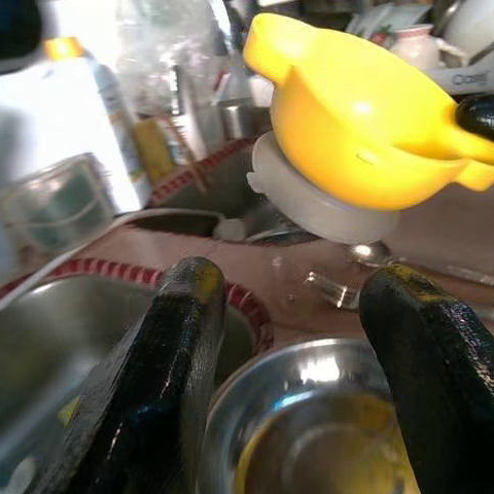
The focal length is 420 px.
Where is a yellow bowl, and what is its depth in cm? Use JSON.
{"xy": [403, 156], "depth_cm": 16.6}
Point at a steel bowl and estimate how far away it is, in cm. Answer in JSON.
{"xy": [301, 419], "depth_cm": 23.9}
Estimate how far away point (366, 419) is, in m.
0.235
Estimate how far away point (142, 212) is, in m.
0.589
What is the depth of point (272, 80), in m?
0.196
